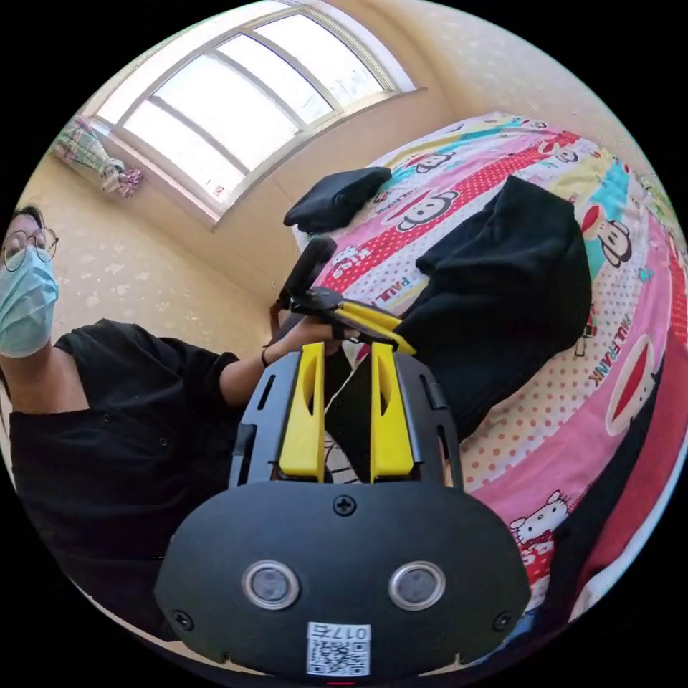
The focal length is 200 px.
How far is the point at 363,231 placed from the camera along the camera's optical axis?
56.1 centimetres

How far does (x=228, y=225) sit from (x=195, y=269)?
1.345ft

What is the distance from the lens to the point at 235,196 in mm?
1077

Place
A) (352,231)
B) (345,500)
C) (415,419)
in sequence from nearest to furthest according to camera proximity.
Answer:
(345,500), (415,419), (352,231)

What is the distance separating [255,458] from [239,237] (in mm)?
1695

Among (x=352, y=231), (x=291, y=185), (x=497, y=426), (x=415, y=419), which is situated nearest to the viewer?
(x=415, y=419)

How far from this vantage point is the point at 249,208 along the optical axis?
44.61 inches

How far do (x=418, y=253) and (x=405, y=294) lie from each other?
0.394ft

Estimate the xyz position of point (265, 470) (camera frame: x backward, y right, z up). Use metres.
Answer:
(-0.058, -0.026, -0.040)

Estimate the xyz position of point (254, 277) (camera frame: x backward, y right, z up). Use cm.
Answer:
(-157.9, -78.5, 63.3)

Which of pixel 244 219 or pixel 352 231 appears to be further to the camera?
pixel 244 219

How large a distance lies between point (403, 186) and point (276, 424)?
2.755 ft

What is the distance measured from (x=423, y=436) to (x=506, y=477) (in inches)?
10.30

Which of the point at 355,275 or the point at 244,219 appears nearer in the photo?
the point at 355,275

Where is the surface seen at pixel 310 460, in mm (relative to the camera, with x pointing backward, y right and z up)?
(-61, -11, -37)

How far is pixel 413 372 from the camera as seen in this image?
0.309 ft

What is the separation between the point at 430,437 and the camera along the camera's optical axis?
0.067 metres

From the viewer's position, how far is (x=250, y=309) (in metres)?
1.577

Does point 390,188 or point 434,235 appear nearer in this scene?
point 434,235

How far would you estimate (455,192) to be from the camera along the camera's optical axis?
1.394 feet

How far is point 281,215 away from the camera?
49.41 inches

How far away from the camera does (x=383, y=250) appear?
0.471 meters

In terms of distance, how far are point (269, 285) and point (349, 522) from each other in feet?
6.213
